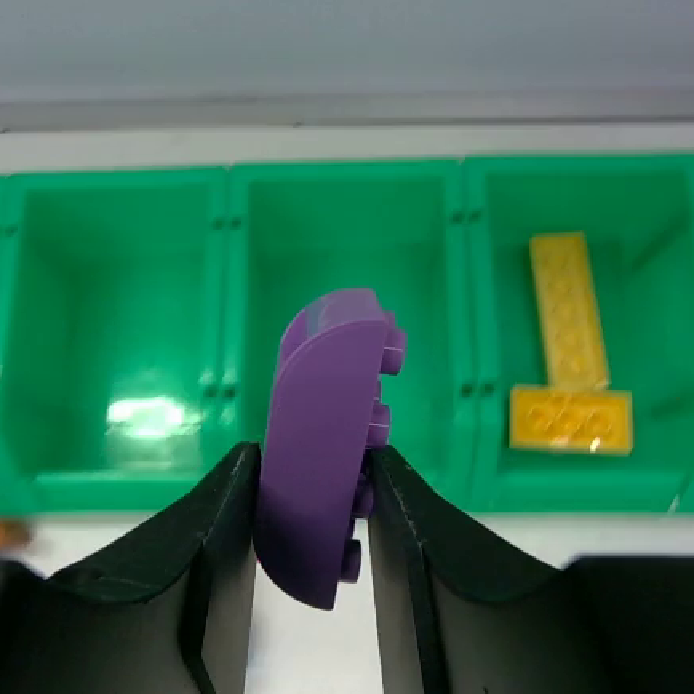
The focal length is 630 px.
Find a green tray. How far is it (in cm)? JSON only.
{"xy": [231, 195], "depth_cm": 32.4}
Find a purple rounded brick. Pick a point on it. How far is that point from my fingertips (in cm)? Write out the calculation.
Where the fingertips would meet: pixel (312, 456), depth ~ 14.9 cm
Purple rounded brick: pixel (327, 435), depth ~ 12.1 cm
Forward = object depth - fingertip depth = 12.1 - 14.9 = -2.8 cm
Right of the fingertips ~ 0.3 cm
Down from the fingertips ~ -0.8 cm
Straight-line distance = sqrt(forward**2 + right**2 + down**2) = sqrt((-2.8)**2 + 0.3**2 + (-0.8)**2) = 2.9 cm
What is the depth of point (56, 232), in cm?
36.3
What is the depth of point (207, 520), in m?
0.095
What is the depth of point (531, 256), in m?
0.379
